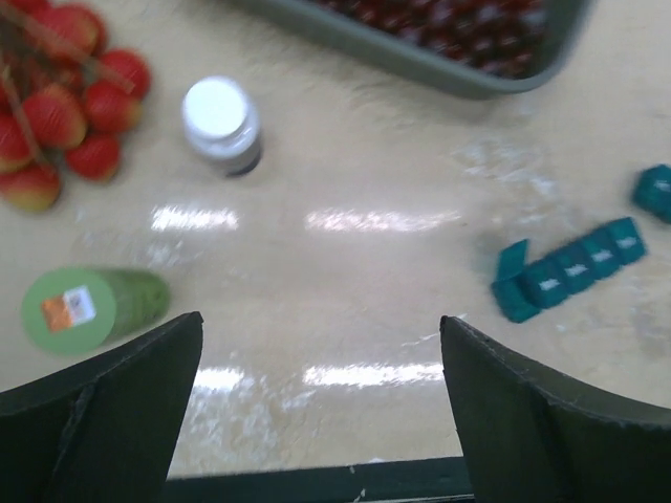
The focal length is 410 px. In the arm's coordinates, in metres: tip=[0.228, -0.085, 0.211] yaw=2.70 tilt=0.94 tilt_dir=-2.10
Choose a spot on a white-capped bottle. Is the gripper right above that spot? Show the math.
White-capped bottle: at (220, 115)
Spot straight below the gripper: (300, 305)
Offset right in the image ~ -0.055 m
Offset up in the image ~ 0.121 m
Image right, in the arm's axes = (cos(yaw), sin(yaw)) = (cos(2.70), sin(2.70)) = (-0.904, 0.427)
Image up, in the arm's axes = (-sin(yaw), cos(yaw)) = (-0.427, -0.904)
Move = offset right * image right + offset up * image up = -0.055 * (-0.904, 0.427) + 0.121 * (-0.427, -0.904) = (-0.002, -0.133) m
New position = tip + move = (0.228, -0.085) + (-0.002, -0.133) = (0.226, -0.218) m
Length of the move = sqrt((-0.002)**2 + (-0.133)**2) = 0.133 m
Lined up (within 0.02 m)? 0.133 >= 0.02, so no
